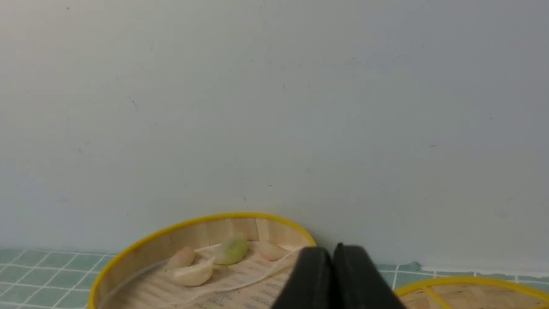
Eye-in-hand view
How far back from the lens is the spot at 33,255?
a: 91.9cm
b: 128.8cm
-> a
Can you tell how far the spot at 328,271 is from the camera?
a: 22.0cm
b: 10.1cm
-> b
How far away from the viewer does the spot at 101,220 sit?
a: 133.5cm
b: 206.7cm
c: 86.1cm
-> c
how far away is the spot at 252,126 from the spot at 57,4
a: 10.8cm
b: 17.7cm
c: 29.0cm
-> c
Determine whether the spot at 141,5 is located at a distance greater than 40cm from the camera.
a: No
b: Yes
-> b
